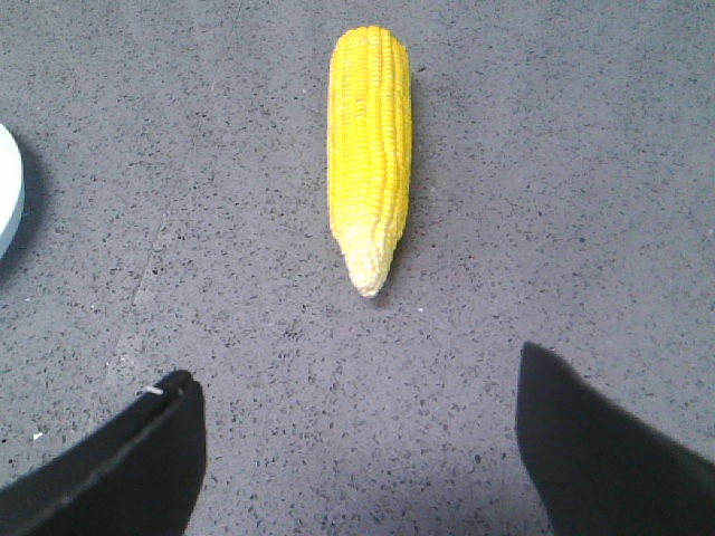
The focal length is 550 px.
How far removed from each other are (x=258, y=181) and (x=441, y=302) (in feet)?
0.436

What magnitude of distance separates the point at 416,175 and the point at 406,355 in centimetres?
11.9

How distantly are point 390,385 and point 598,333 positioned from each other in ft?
0.356

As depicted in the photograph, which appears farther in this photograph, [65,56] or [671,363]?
[65,56]

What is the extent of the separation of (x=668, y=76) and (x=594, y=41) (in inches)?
2.29

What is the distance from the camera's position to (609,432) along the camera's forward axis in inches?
3.29

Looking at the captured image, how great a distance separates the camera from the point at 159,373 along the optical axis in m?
0.264

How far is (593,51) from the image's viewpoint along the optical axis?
407 millimetres

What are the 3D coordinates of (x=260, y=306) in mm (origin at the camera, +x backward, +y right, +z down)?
(-285, -48, 27)

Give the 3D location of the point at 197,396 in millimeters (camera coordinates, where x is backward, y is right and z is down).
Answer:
(-110, -31, 28)

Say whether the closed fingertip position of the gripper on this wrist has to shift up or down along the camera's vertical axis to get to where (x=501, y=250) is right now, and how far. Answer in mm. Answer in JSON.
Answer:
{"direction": "up", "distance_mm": 34}

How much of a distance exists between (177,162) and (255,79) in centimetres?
8.9

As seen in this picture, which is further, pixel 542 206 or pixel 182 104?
pixel 182 104

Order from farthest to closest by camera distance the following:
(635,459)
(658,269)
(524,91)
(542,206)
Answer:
(524,91) → (542,206) → (658,269) → (635,459)

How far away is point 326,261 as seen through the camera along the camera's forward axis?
0.301 m

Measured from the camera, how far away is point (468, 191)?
33.0 centimetres

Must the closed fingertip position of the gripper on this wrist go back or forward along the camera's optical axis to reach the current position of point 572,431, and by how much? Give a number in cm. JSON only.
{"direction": "back", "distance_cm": 2.4}

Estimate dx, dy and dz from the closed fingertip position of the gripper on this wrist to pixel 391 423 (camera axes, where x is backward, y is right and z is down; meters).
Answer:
(-0.135, 0.014, 0.045)

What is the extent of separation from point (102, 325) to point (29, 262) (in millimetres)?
61

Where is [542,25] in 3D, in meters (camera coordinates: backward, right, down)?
(-0.426, 0.145, -0.176)

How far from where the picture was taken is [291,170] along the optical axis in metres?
0.339

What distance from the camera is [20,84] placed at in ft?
1.252

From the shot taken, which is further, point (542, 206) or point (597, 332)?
point (542, 206)

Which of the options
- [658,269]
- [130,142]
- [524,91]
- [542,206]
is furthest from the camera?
[524,91]

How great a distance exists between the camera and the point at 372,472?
239mm

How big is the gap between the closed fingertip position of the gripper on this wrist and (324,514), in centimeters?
13.7

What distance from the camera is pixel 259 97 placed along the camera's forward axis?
37.6 centimetres
